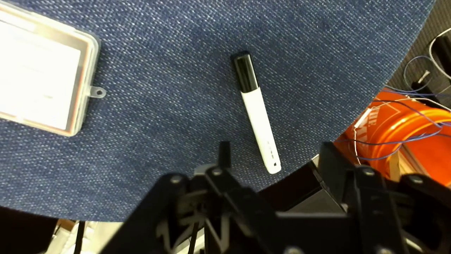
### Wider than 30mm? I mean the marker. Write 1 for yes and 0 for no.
0

